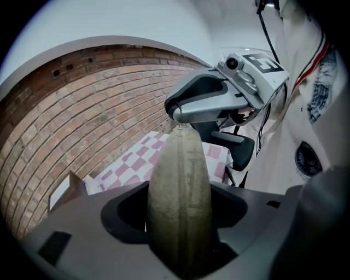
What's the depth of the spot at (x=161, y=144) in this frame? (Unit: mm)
538 mm
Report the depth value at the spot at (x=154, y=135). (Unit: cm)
63.1 cm
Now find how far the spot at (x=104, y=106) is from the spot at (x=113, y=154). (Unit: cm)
30.3 cm
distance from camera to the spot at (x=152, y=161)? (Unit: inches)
17.2 in
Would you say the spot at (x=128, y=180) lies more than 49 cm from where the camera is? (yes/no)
No
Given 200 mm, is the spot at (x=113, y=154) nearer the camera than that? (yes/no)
No
